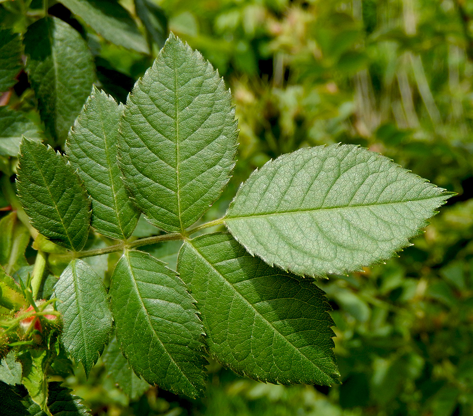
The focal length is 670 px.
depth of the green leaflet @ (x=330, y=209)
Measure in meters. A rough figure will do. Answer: Roughly 0.12 m.
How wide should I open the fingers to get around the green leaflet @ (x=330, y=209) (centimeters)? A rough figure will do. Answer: 2 cm
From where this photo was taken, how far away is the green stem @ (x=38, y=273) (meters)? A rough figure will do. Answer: Maybe 0.13 m.
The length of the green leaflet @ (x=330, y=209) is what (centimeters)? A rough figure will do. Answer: I'd put the green leaflet @ (x=330, y=209) at 4 cm.
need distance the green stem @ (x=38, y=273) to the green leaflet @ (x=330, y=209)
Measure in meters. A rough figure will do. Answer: Roughly 0.06 m in a straight line.
